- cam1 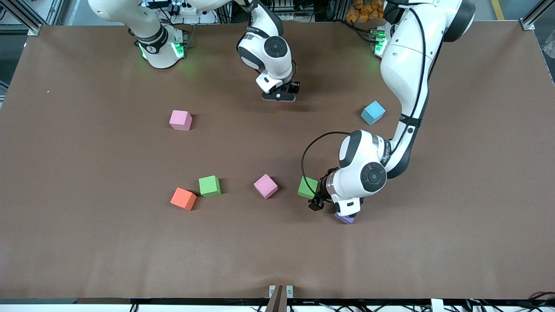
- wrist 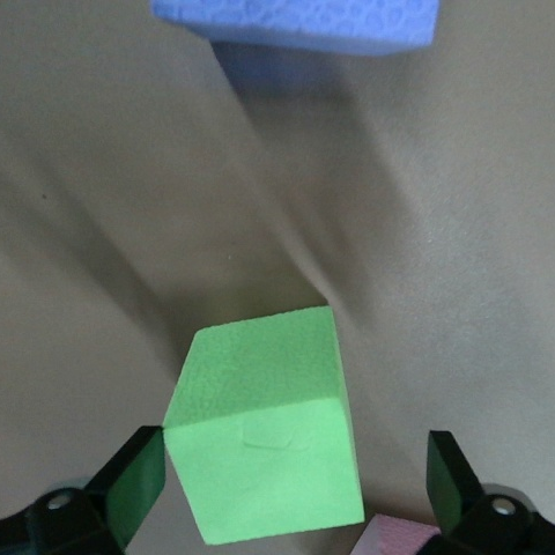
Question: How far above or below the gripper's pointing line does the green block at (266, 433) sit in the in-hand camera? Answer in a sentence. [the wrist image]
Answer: Go 15 millimetres up.

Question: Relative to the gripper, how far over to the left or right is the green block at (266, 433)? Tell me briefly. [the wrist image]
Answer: Roughly 8 millimetres left for the green block at (266, 433).

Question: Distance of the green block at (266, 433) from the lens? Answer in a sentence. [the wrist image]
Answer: The camera is 144 millimetres from the green block at (266, 433).

